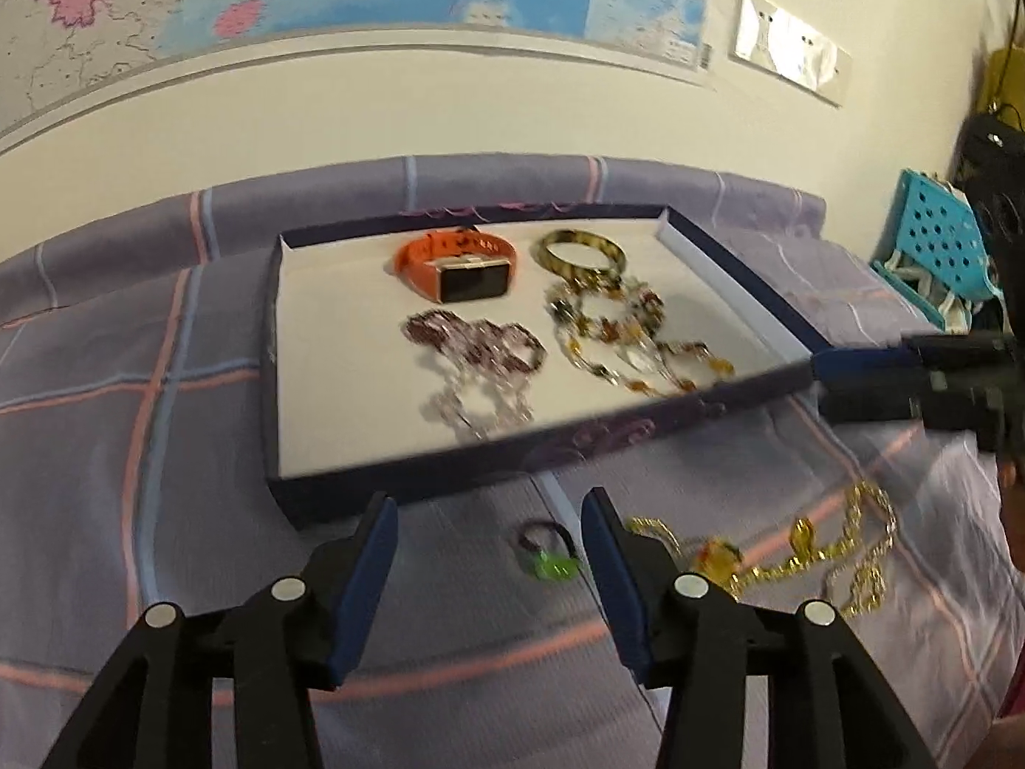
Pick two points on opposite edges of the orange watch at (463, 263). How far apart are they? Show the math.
Actual span: about 7.3 cm
Opposite edges: (395, 273), (515, 257)
Span in pixels = sqrt((515 - 395)^2 + (273 - 257)^2) = 121 px
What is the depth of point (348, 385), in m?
0.201
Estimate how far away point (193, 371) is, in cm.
19.9
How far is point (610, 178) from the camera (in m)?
0.376
